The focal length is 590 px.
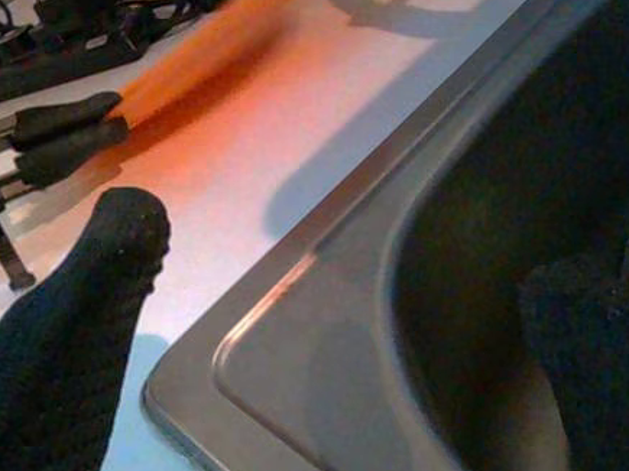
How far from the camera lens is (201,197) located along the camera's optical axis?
304 millimetres

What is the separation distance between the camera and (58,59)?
0.537 m

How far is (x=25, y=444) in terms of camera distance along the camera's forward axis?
0.060 meters

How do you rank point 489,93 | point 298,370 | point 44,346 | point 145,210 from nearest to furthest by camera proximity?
point 44,346 → point 145,210 → point 298,370 → point 489,93

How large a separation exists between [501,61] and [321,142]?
99mm

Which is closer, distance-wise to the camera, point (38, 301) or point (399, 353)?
point (38, 301)

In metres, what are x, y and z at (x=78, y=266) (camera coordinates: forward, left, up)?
(0.078, 0.032, -0.004)

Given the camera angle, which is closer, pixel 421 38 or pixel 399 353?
pixel 399 353

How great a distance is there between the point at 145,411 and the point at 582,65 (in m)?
0.271

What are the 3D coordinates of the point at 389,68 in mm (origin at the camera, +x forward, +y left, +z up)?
(333, -43, 96)

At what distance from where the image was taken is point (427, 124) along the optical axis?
0.902 ft

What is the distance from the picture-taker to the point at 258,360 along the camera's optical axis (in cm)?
20.6

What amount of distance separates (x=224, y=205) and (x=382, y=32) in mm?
166

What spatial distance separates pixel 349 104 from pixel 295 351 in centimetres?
16.3

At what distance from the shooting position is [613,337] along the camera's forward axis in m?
0.078

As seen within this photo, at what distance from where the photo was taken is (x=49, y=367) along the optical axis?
64 millimetres

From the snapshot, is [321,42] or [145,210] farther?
[321,42]

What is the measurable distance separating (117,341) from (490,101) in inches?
9.34

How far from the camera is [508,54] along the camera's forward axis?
0.296m

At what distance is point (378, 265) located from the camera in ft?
0.732

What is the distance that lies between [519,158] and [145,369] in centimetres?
20.1

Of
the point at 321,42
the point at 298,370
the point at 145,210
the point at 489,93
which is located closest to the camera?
the point at 145,210

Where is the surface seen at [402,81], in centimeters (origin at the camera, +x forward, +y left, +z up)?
(31.8, -4.8, 8.4)
